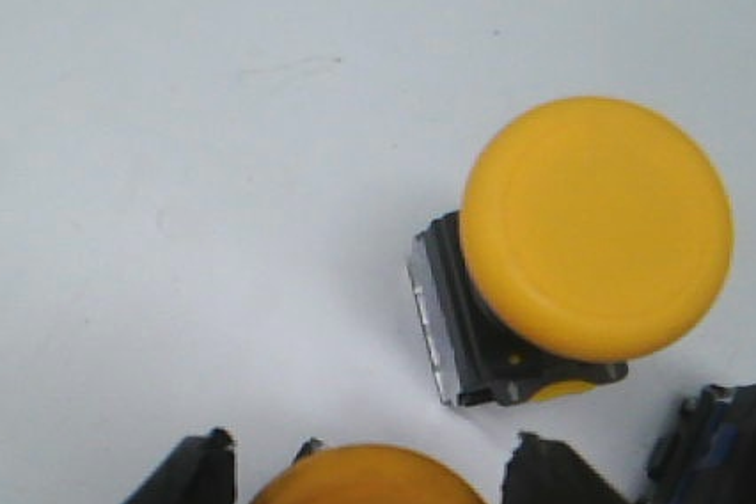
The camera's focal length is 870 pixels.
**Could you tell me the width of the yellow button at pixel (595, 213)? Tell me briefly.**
The yellow button at pixel (595, 213) measures 3.8 centimeters across.

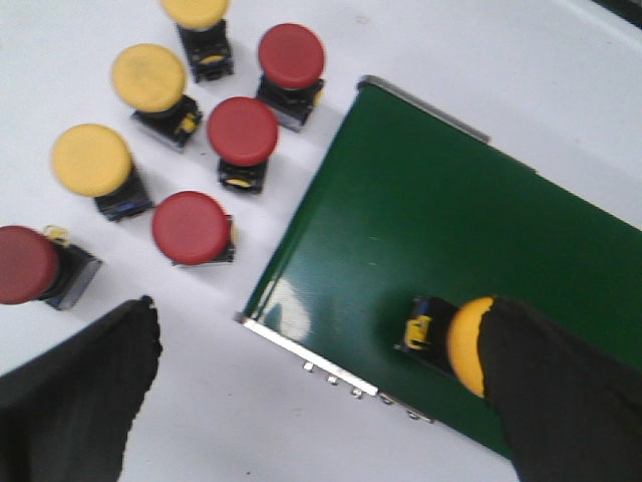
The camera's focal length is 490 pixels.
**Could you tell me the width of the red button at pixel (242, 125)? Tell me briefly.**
The red button at pixel (242, 125) measures 3.8 centimeters across.

